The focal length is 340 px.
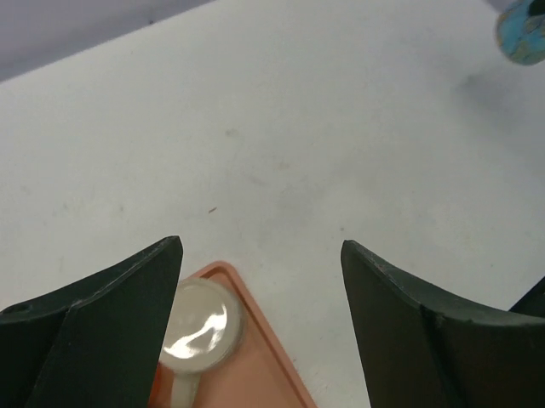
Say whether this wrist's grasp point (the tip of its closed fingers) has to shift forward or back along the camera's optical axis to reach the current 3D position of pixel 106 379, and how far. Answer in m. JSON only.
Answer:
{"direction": "back", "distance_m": 0.064}

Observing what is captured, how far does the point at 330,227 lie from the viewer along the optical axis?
1.563ft

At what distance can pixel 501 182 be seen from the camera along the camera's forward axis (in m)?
0.532

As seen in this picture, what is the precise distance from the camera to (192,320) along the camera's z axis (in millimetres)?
272

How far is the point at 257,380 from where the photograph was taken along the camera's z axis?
39.0 cm

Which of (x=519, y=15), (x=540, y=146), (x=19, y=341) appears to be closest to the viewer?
(x=19, y=341)

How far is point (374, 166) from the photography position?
0.519 meters

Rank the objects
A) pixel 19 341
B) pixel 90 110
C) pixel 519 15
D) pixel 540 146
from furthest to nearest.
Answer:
1. pixel 540 146
2. pixel 90 110
3. pixel 519 15
4. pixel 19 341

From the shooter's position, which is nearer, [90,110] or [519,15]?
[519,15]

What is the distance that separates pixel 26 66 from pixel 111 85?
5.53 inches

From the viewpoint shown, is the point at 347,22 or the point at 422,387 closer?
the point at 422,387

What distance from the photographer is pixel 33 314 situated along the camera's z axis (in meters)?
0.067

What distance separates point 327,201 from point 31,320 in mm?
448

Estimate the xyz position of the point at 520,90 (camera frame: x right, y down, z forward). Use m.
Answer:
(0.458, -0.215, 0.606)

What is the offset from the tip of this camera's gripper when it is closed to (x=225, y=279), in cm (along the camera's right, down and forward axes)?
(-5.2, 7.3, 27.3)

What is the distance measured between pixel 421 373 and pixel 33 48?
0.668 metres

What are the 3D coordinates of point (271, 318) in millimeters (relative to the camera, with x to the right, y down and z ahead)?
(1, 141, 426)

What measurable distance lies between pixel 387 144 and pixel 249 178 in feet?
0.757

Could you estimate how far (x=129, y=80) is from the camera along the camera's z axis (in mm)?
533

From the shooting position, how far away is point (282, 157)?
508 mm

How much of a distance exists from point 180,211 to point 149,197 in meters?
0.048

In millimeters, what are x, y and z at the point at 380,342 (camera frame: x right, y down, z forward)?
(32, 39, 97)

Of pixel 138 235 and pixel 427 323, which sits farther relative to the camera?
pixel 138 235

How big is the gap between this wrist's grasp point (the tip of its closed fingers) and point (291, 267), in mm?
310

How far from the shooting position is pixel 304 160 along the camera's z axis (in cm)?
51.1

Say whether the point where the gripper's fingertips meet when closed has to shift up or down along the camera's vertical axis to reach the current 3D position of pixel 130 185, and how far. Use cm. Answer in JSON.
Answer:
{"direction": "up", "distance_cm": 4.8}

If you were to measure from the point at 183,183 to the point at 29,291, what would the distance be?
0.233m
